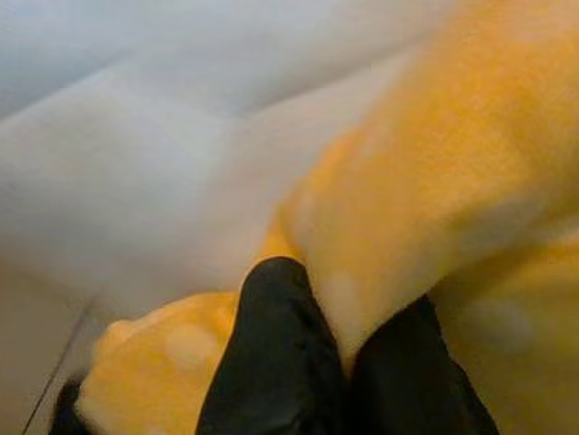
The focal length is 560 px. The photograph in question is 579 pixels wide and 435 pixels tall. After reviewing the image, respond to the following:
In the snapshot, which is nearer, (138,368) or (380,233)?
(380,233)

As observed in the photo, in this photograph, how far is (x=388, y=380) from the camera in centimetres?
6.0

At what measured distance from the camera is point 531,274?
74mm

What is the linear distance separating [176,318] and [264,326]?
4.5 centimetres

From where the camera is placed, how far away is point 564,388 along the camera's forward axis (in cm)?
7.8

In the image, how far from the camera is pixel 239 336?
68mm

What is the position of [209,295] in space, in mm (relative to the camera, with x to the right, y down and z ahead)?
(-15, 15, 110)

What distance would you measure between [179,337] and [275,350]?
4.6cm

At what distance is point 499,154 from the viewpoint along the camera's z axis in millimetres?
61

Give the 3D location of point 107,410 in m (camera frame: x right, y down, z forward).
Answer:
(-0.039, 0.042, 0.120)

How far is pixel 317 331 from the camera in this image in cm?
6.4

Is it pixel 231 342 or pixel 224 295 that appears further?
pixel 224 295

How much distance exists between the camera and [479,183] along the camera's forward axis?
6.2 cm

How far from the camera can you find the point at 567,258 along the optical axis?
2.92 inches

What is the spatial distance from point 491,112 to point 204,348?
64 mm

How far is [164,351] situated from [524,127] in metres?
0.075

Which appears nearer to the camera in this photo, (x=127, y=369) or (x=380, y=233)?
(x=380, y=233)

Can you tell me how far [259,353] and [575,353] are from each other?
0.044 meters

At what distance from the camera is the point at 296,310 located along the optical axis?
0.065 metres

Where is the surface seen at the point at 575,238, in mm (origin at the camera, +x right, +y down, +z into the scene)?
(37, 3, 74)

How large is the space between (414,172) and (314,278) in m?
0.018
